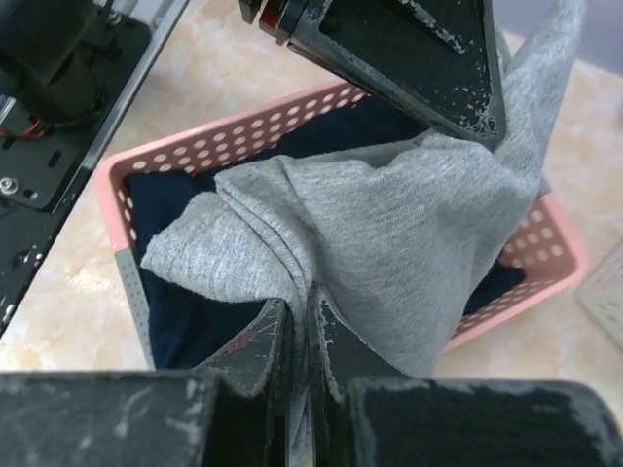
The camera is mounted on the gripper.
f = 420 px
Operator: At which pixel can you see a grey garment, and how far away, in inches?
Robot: [389, 224], 5.6 in
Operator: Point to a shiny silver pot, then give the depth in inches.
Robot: This image doesn't seem to have a shiny silver pot in it.
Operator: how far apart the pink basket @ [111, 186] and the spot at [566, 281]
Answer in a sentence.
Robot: That's roughly 12.5 in.
